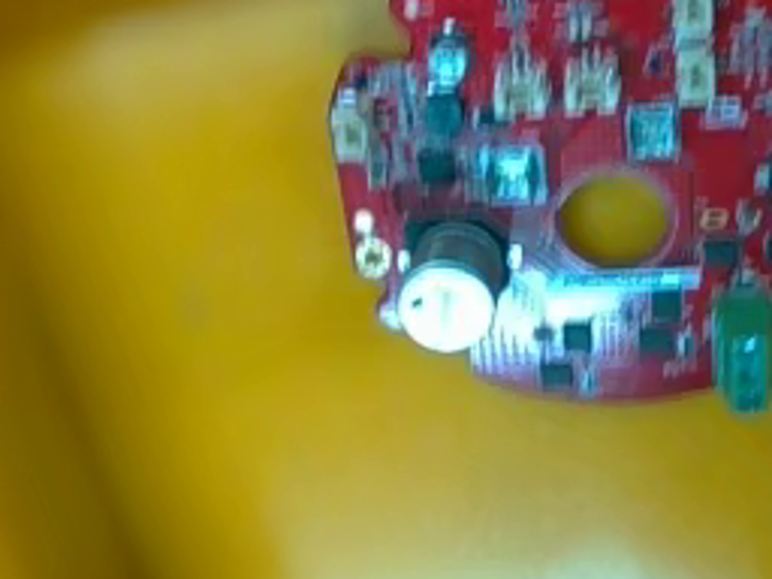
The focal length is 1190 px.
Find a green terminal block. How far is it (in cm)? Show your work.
Position in the image: (743, 330)
Edge pixels: (743, 287), (743, 411)
Apparent span = 411 − 287 = 124 px
Physical span ≈ 2.1 cm
Depth = focal length × physical span ÷ apparent span = 1190 × 2.1 ÷ 124 = 20.2 cm
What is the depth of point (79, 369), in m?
0.226
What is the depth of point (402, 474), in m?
0.227
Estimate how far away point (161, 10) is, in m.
0.203
